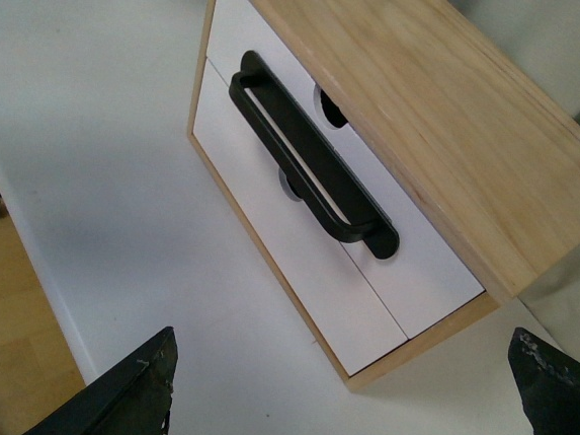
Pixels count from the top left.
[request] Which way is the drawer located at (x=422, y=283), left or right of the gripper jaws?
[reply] Right.
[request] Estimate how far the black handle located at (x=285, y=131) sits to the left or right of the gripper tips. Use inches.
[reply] 0.9 inches to the left.
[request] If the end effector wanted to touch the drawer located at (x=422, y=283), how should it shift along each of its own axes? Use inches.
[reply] 2.8 inches to the right, 3.3 inches down and 5.6 inches forward.
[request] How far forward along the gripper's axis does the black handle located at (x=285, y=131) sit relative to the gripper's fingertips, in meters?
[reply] 0.232 meters.
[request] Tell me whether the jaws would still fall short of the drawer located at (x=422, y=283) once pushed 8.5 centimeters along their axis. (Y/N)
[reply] Y.
